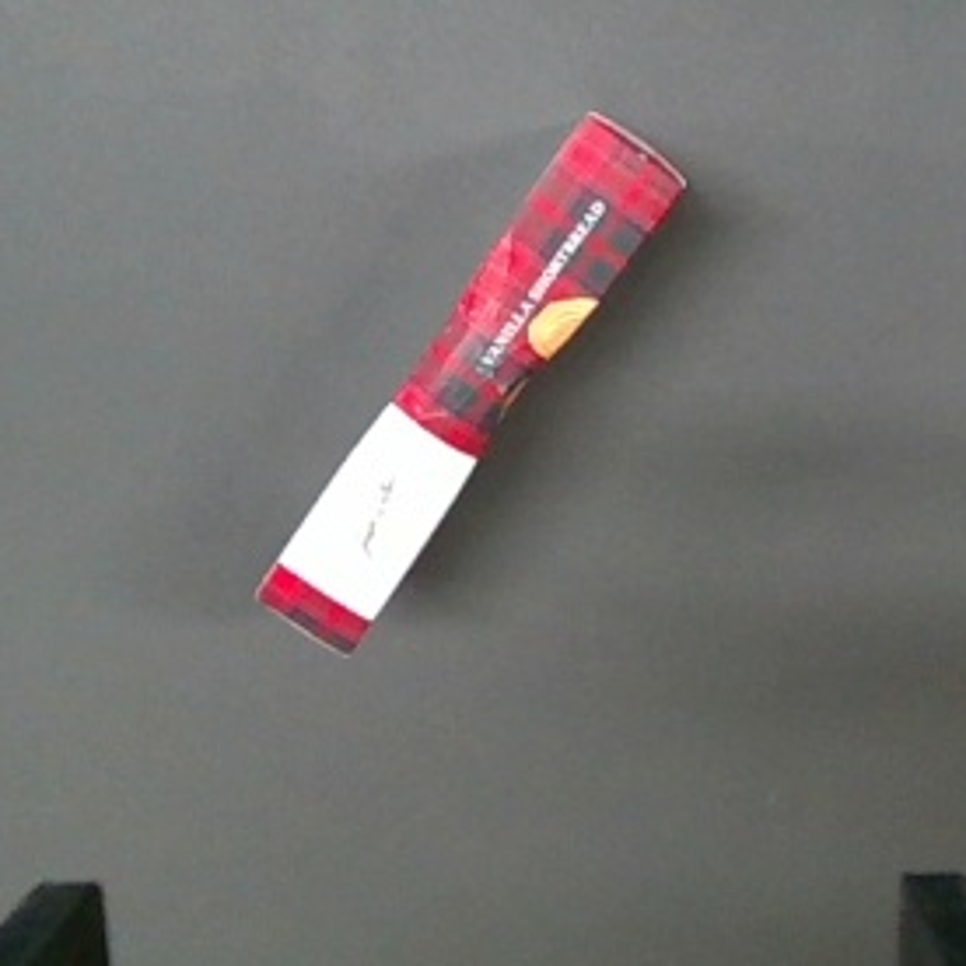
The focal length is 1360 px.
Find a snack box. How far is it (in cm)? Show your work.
Pixel: (470, 376)
Endpoints: (297, 626), (643, 141)
Size in the image = √((643 - 297)² + (626 - 141)²) = 596 px
Actual size ≈ 22.6 cm
Distance from the camera = focal length · actual size / size in the image = 1360 · 22.6 / 596 = 51.6 cm
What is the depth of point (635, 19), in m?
0.518
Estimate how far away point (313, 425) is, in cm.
55.7
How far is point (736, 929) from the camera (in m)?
0.621
